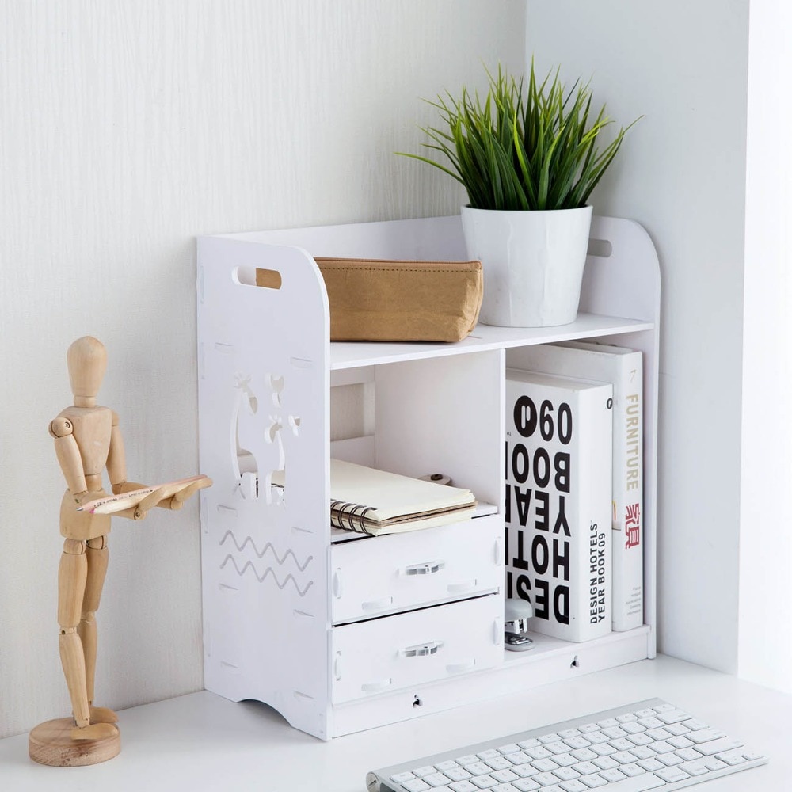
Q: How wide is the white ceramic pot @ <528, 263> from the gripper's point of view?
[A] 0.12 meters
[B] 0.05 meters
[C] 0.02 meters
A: A
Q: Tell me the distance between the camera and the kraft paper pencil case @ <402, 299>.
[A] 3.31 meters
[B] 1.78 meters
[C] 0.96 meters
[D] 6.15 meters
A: B
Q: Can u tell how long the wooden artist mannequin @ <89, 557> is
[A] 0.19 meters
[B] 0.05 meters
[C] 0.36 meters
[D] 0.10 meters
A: C
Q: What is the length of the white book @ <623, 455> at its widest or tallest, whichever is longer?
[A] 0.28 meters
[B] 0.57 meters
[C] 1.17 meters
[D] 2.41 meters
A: A
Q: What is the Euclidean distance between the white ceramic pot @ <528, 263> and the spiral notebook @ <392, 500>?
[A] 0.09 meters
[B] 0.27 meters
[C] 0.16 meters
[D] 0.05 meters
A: B
